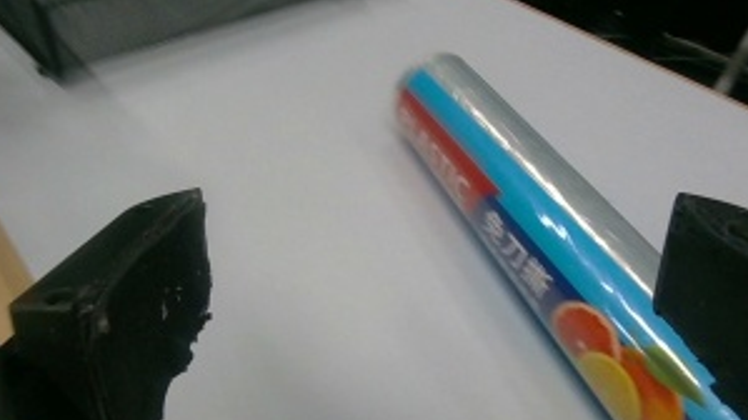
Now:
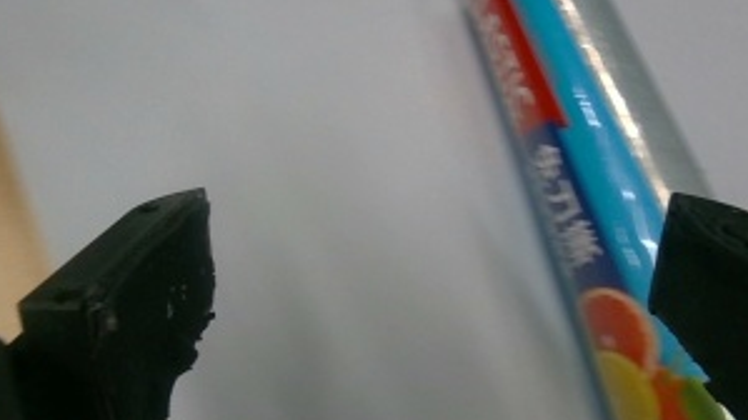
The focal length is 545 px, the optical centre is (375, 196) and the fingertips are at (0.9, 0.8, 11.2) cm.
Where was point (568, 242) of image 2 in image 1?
[528, 280]
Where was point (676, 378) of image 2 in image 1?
[639, 353]
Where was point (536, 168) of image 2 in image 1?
[487, 233]
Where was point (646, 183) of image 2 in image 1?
[574, 221]
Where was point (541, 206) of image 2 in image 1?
[500, 261]
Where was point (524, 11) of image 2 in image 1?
[445, 121]
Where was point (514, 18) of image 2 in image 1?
[439, 128]
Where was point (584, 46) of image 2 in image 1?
[496, 136]
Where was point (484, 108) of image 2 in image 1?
[435, 203]
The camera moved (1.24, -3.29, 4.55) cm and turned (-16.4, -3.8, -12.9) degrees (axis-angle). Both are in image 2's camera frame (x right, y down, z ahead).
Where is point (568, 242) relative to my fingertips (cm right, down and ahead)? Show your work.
Same point in image 1: (528, 280)
Lens distortion: small
Corrected for the turn = (528, 280) rotated by (16.4, 3.8, 12.9) degrees = (560, 161)
Shift in y = 161 − 242 = -81 px
Pixels from centre = 161 − 196 = -35 px
Depth = (focal length × move down − pixels from centre × move ahead) / shift = (545 × (-3.29) − (-35) × 4.55) / (-81) = (-1793.05 − (-159.25)) / (-81) = -1633.8 / (-81) = 20.2 cm
Right of the camera = (x − centre x) × depth / focal length = (568 − 375) × 20.2 / 545 = 7.2 cm
Down from the camera = (y − centre y) × depth / focal length = (242 − 196) × 20.2 / 545 = 1.7 cm
Offset = (right, down, depth) − fingertips = (7.2, 1.7, 20.2) − (0.9, 0.8, 11.2) = (6.3, 0.9, 9.0) cm
Is that point where the fingertips would close? no
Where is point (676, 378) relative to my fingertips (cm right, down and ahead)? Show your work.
Same point in image 1: (639, 353)
Lens distortion: small
Corrected for the turn = (639, 353) rotated by (16.4, 3.8, 12.9) degrees = (645, 253)
Shift in y = 253 − 378 = -125 px
Pixels from centre = 253 − 196 = 57 px
Depth = (focal length × move down − pixels from centre × move ahead) / shift = (545 × (-3.29) − 57 × 4.55) / (-125) = (-1793.05 − 259.35) / (-125) = -2052.4 / (-125) = 16.4 cm
Right of the camera = (x − centre x) × depth / focal length = (676 − 375) × 16.4 / 545 = 9.1 cm
Down from the camera = (y − centre y) × depth / focal length = (378 − 196) × 16.4 / 545 = 5.5 cm
Offset = (right, down, depth) − fingertips = (9.1, 5.5, 16.4) − (0.9, 0.8, 11.2) = (8.2, 4.7, 5.2) cm
Is that point where the fingertips would close? no
